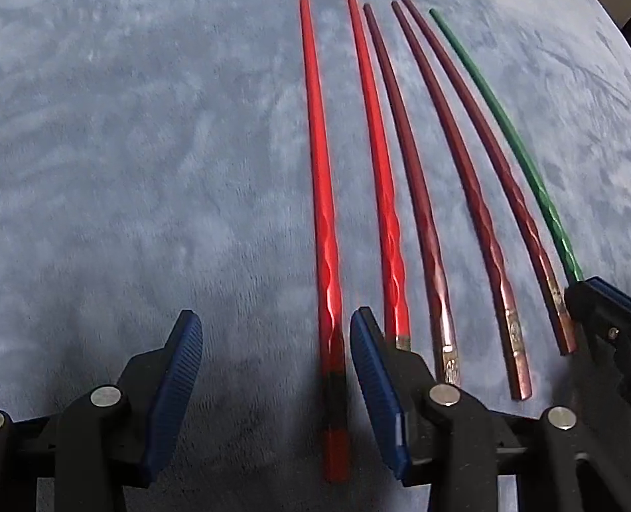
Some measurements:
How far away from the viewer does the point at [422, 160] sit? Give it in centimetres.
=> 18.5 centimetres.
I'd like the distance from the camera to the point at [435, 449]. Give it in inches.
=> 2.8 inches or so.
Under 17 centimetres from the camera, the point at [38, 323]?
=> yes
